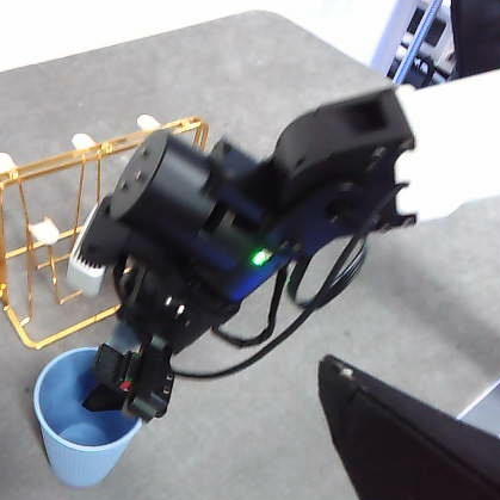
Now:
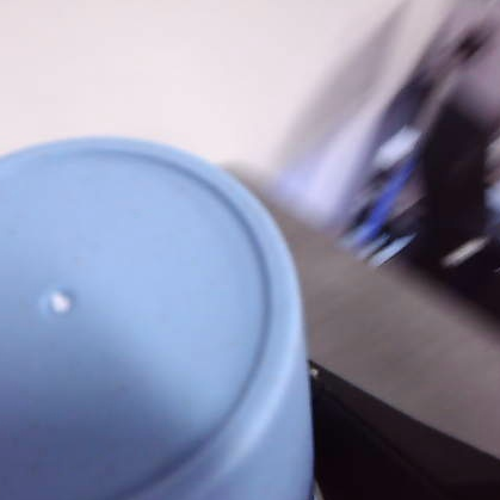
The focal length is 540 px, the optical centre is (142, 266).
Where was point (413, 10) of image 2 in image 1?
out of view
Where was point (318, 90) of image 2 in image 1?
out of view
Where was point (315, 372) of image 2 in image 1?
on the gripper
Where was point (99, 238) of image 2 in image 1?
out of view
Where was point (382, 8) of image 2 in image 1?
out of view
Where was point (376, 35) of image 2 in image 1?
out of view
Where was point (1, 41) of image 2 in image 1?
out of view
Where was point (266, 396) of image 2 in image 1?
out of view
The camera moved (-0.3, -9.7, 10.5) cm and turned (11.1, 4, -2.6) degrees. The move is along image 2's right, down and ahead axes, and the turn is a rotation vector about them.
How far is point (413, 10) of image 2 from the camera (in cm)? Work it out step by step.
In image 1: out of view, so can't triangulate
Depth ~ 116.3 cm
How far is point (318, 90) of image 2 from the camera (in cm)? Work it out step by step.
In image 1: out of view, so can't triangulate
Depth ~ 111.5 cm
